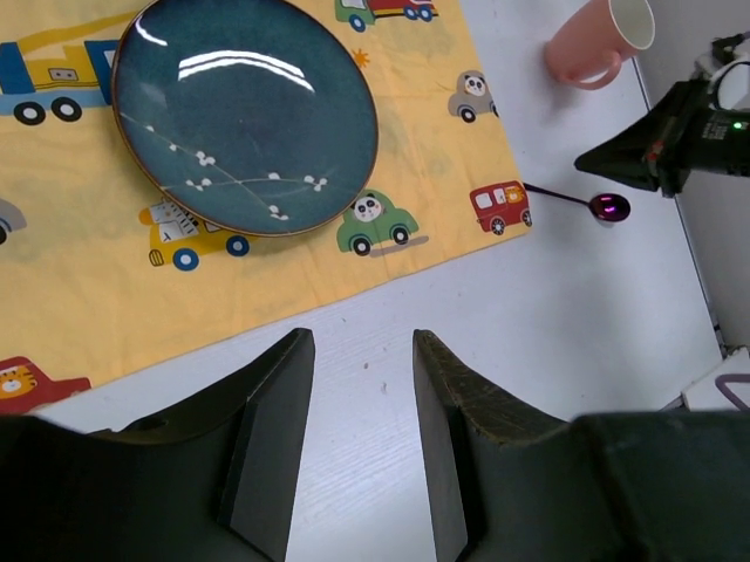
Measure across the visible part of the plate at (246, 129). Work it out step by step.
Physical size ≈ 21.2 cm
Opposite edges: (115, 117), (376, 117)
Apparent size = 376 - 115 = 261 px
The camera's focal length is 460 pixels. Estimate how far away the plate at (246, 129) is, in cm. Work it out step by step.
Depth = focal length · physical size / apparent size = 460 · 21.2 / 261 = 37.4 cm
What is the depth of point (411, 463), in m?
0.426
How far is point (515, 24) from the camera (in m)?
0.568
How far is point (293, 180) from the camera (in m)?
0.395
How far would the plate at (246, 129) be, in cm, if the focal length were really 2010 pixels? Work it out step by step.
Depth = focal length · physical size / apparent size = 2010 · 21.2 / 261 = 163.3 cm
